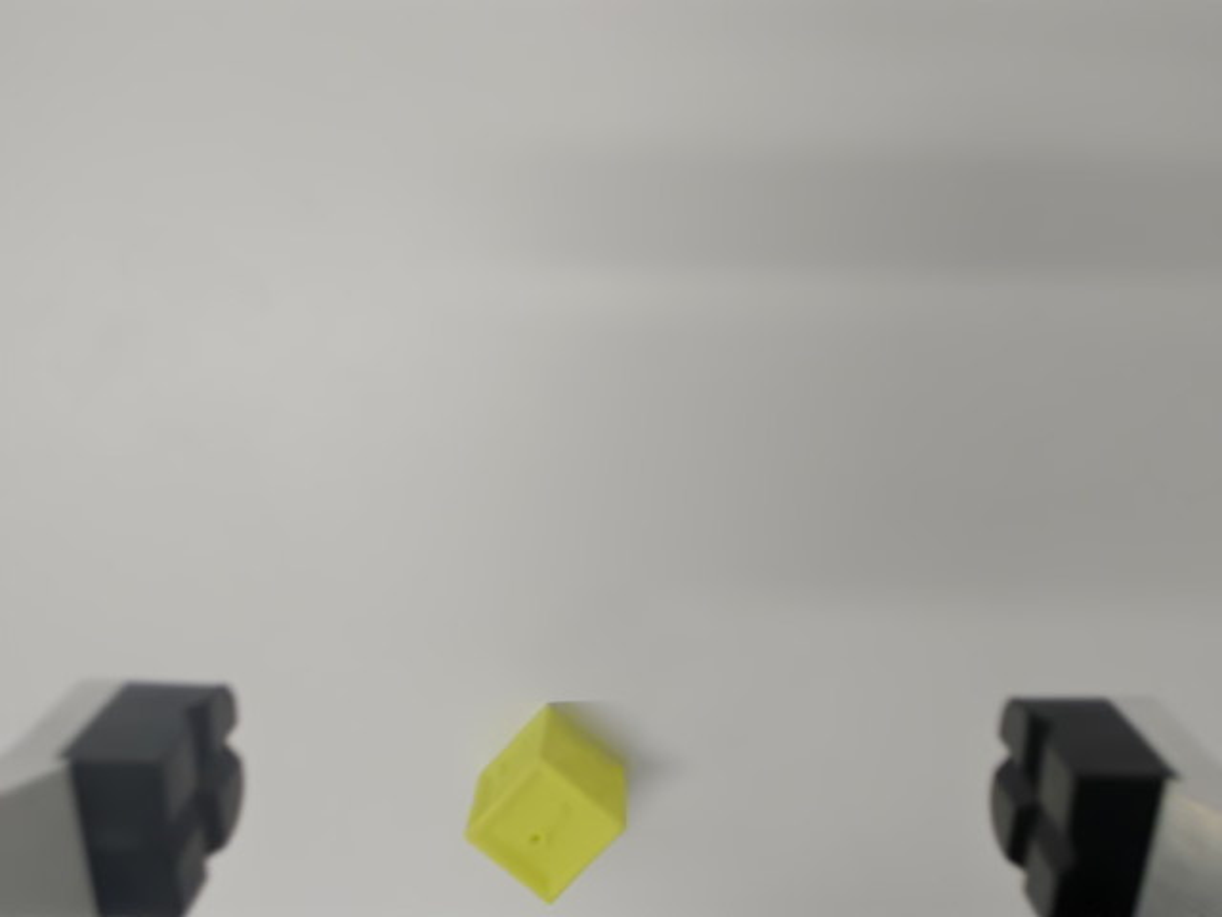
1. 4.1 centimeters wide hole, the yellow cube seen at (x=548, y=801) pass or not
no
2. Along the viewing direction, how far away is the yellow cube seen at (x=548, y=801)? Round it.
0.45 meters
